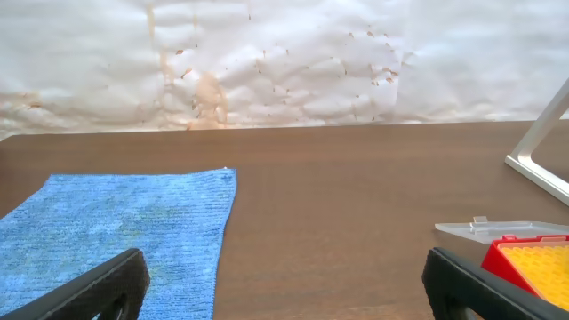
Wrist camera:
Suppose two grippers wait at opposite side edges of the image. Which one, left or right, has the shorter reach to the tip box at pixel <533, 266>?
Right.
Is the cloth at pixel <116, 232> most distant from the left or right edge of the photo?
Right.
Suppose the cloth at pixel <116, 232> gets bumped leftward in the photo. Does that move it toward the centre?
No.
